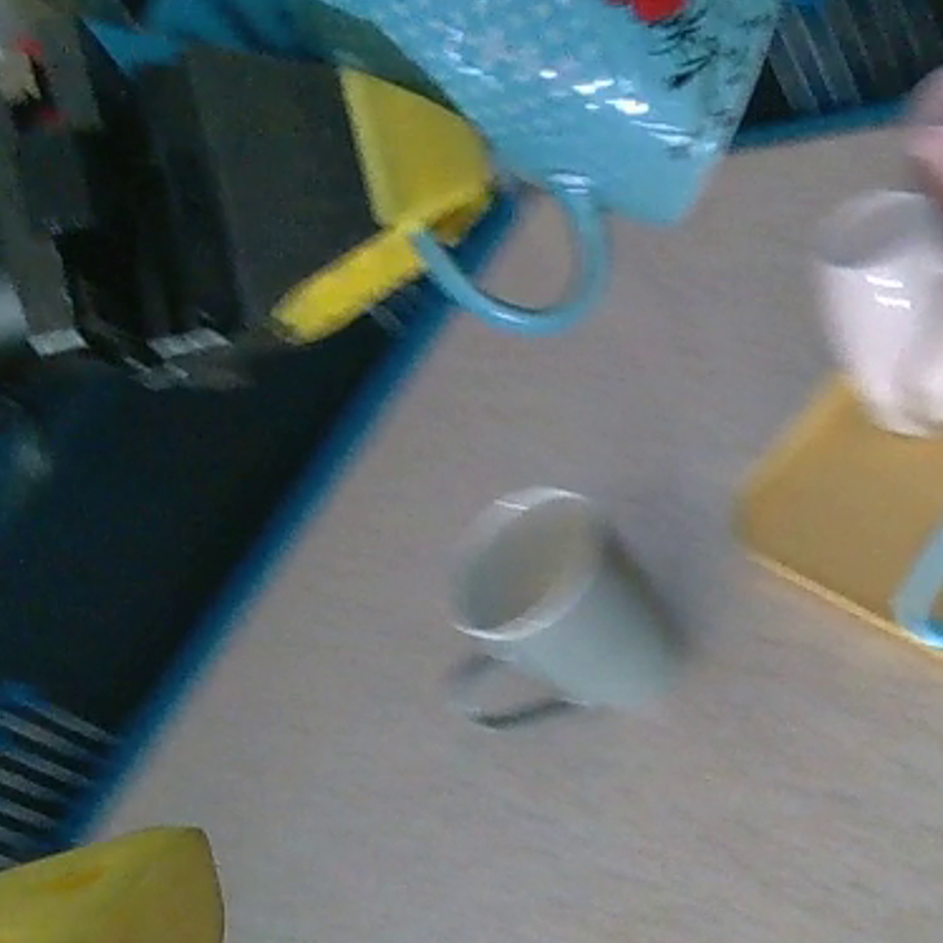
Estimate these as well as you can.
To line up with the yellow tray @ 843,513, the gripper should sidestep right.
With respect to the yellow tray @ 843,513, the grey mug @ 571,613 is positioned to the left in the frame.
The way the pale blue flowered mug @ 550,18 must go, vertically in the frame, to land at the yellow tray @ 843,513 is down.
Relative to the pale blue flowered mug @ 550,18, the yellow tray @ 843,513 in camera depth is farther.
